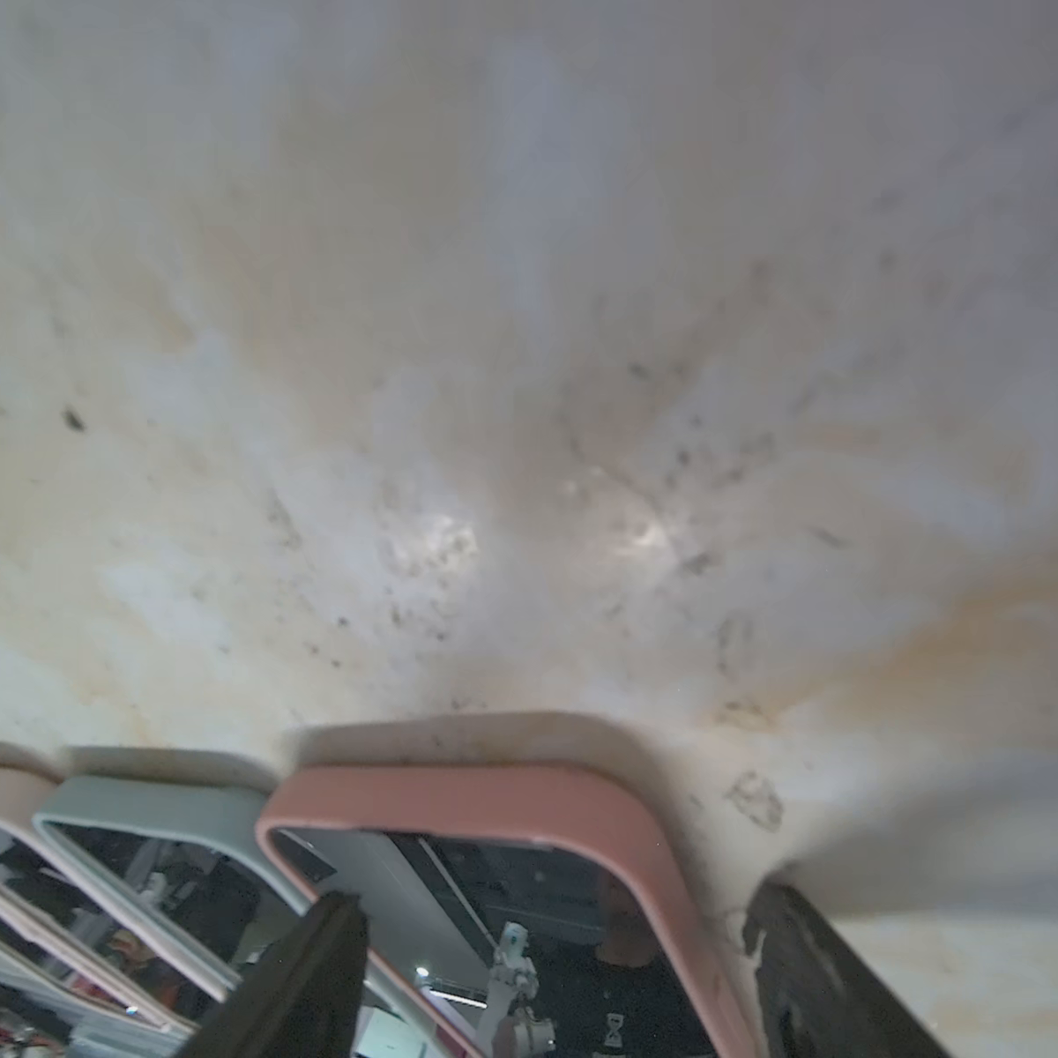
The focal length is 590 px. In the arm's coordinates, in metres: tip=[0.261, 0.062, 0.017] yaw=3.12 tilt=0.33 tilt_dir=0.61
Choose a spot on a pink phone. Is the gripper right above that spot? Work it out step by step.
Pink phone: pixel (458, 795)
Spot straight below the gripper: (565, 896)
Gap right in the picture ≈ -0.017 m
Gap up in the picture ≈ 0.016 m
Picture right, in the arm's axes = (cos(yaw), sin(yaw)) = (cos(3.12), sin(3.12)) = (-1.000, 0.022)
Picture up, in the arm's axes = (-sin(yaw), cos(yaw)) = (-0.022, -1.000)
Move = gap right * picture right + gap up * picture up = -0.017 * (-1.000, 0.022) + 0.016 * (-0.022, -1.000) = (0.017, -0.016) m
Goal = tip + move = (0.261, 0.062) + (0.017, -0.016) = (0.278, 0.046) m
Distance to move = sqrt(0.017^2 + (-0.016)^2) = 0.023 m
Lined up (within 0.02 m)? 0.023 >= 0.02, so no
